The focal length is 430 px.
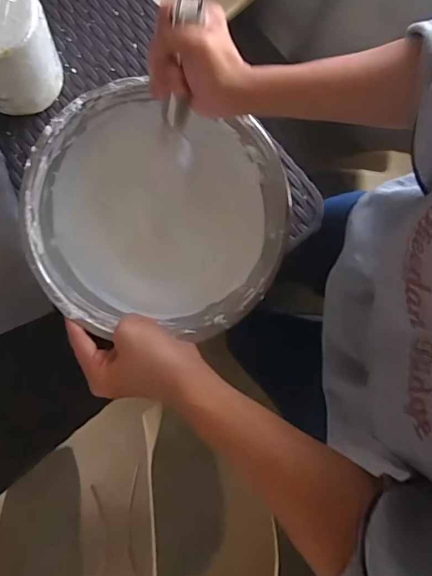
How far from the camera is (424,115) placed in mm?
301

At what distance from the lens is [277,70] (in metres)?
0.330

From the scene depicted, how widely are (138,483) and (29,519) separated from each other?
1.525 ft

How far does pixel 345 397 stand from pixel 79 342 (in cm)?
24.5

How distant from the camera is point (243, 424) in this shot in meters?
0.362

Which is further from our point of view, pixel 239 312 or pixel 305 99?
pixel 239 312

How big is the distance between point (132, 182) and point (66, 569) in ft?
2.960

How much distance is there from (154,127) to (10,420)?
1.117ft

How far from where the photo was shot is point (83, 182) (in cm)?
42.7

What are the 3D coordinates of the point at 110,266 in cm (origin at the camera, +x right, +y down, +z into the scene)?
(-10.9, -2.5, 44.8)

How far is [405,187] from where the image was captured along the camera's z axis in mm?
460

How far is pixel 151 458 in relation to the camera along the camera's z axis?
2.559 ft

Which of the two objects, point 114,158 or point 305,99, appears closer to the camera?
point 305,99

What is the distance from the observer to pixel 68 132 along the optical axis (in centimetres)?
38.4

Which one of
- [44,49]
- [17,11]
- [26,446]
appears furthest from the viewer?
[26,446]

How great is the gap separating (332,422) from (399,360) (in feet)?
0.581

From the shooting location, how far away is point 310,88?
13.22 inches

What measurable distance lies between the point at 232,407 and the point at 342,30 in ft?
3.101

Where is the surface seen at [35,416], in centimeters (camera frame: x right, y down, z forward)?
(-19.2, 12.7, 48.5)

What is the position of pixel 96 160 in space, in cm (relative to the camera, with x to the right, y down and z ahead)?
(-12.4, -13.2, 42.4)

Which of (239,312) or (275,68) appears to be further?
(239,312)

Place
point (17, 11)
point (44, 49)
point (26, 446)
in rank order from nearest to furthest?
point (17, 11)
point (44, 49)
point (26, 446)

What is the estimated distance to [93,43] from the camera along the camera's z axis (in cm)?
46.9
